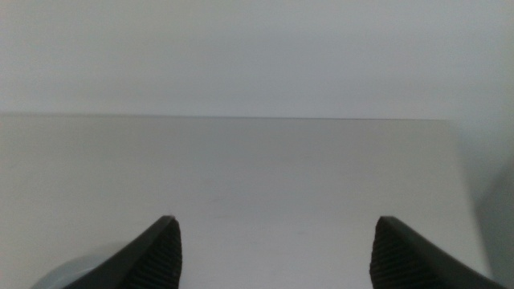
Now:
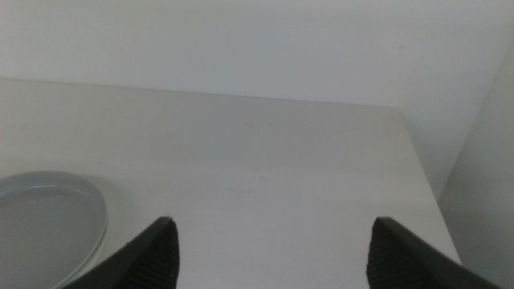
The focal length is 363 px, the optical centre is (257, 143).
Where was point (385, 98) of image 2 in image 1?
[417, 114]
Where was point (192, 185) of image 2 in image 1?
[229, 248]
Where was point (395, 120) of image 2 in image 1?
[429, 138]
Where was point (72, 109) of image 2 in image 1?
[105, 162]
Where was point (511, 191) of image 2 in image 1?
out of view
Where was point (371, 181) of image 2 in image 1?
hidden
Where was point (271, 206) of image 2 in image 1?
[307, 269]
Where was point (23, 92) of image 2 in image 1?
[55, 145]
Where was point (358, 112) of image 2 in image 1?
[389, 132]
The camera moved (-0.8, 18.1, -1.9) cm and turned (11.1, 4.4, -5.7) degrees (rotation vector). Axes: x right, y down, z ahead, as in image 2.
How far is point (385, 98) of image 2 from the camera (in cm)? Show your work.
In image 1: (417, 114)
Lens distortion: small
With the camera's turn undone = (417, 114) rotated by (-11.1, -4.4, 5.7) degrees = (384, 199)
Disparity in y = 199 − 98 = 101 px
Pixels from centre = 199 − 143 = 56 px
Depth = (focal length × move down − pixels from centre × move ahead) / disparity = (363 × 18.1 − 56 × (-1.9)) / 101 = (6570.3 − (-106.4)) / 101 = 6676.7 / 101 = 66.1 cm
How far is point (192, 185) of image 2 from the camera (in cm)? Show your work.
In image 1: (229, 248)
Lens distortion: small
With the camera's turn undone = (229, 248) rotated by (-11.1, -4.4, 5.7) degrees = (182, 326)
Disparity in y = 326 − 185 = 141 px
Pixels from centre = 326 − 143 = 183 px
Depth = (focal length × move down − pixels from centre × move ahead) / disparity = (363 × 18.1 − 183 × (-1.9)) / 141 = (6570.3 − (-347.7)) / 141 = 6918 / 141 = 49.1 cm
